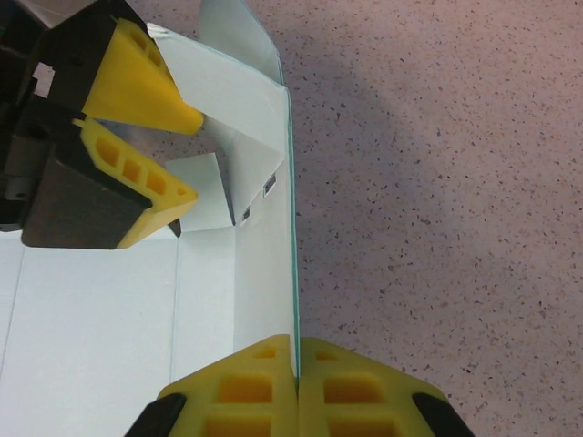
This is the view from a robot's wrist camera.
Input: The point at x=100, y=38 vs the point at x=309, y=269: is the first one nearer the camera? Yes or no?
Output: yes
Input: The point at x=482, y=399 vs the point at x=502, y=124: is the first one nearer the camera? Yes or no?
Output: yes
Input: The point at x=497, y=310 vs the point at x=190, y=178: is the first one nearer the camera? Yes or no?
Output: no
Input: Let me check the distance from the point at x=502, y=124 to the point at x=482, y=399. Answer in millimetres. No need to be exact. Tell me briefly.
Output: Best guess: 207 mm.
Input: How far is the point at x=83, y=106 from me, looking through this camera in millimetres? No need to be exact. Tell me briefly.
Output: Close to 181 mm.
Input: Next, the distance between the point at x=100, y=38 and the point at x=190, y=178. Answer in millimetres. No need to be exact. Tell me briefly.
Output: ~81 mm
